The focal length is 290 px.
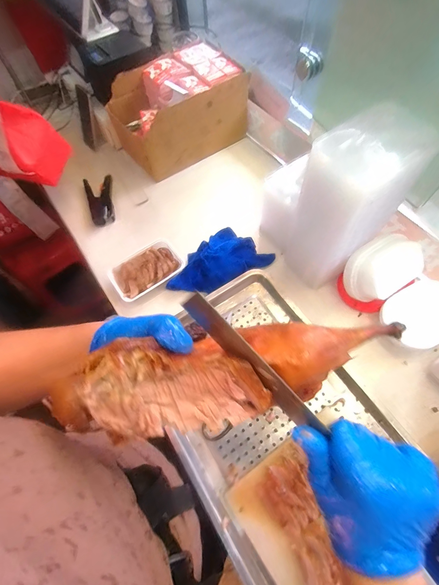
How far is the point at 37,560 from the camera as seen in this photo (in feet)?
0.551

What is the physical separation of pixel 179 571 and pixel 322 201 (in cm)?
52.5

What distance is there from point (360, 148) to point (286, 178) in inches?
9.19

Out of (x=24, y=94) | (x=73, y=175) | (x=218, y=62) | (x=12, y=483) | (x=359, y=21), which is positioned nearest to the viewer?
(x=12, y=483)

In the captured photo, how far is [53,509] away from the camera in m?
0.195

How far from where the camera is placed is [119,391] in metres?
0.215

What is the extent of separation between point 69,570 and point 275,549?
36.8cm

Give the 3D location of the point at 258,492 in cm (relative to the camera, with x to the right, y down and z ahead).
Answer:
(6.2, 31.8, 45.2)

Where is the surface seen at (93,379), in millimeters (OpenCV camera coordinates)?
(-95, 66, 216)

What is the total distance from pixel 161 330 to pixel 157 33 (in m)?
0.962

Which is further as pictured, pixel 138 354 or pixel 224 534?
pixel 224 534

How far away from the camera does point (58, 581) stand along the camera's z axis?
0.166 m

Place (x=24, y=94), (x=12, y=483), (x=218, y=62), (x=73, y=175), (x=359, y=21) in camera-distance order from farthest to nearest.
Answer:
(x=24, y=94), (x=73, y=175), (x=218, y=62), (x=359, y=21), (x=12, y=483)

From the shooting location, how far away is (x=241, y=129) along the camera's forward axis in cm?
85.2

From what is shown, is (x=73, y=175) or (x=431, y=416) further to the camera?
(x=73, y=175)

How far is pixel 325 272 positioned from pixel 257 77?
24.40 inches

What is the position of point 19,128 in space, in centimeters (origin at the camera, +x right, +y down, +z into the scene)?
(-45.0, -37.1, 64.2)

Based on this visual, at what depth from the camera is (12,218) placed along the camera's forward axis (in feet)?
3.524

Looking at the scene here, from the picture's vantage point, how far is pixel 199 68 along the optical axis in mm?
747

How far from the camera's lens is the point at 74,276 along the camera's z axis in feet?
3.805

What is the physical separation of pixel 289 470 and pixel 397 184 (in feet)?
1.531

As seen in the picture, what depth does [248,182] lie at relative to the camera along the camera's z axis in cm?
83.7

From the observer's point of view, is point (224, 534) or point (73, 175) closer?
point (224, 534)
